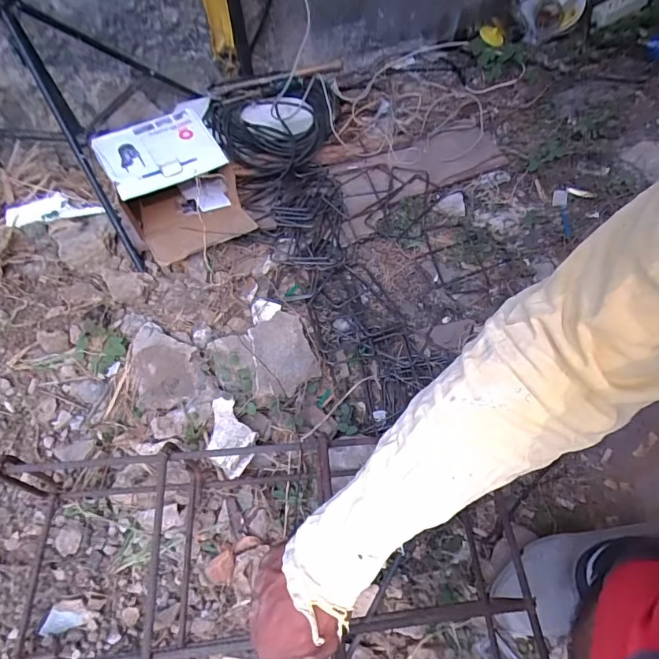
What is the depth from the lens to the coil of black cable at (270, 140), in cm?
106.7
